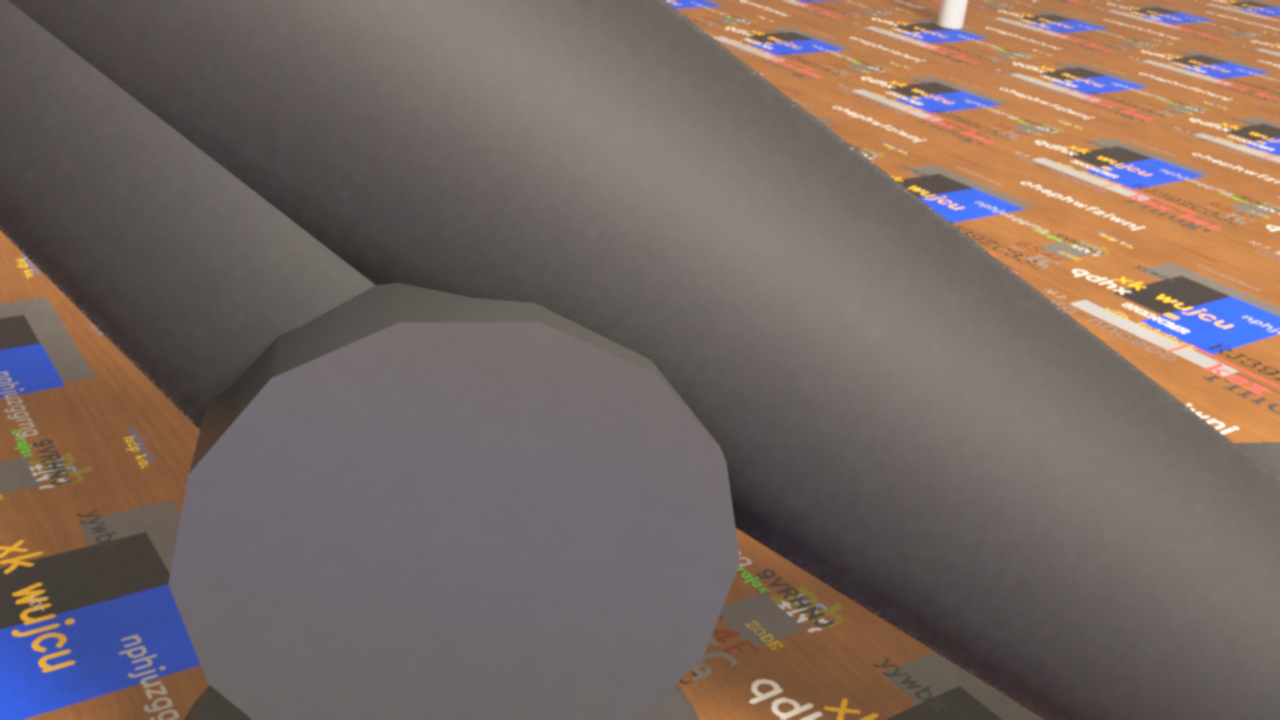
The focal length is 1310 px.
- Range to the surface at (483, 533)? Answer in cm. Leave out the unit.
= 24.9
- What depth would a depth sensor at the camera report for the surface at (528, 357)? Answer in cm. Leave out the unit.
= 23.4
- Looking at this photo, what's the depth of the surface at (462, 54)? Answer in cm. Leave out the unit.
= 21.9
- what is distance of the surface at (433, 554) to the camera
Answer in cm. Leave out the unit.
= 24.9
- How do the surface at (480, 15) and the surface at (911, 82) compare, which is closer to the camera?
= surface at (480, 15)
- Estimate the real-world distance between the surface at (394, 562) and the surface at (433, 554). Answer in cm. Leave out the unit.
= 0.7
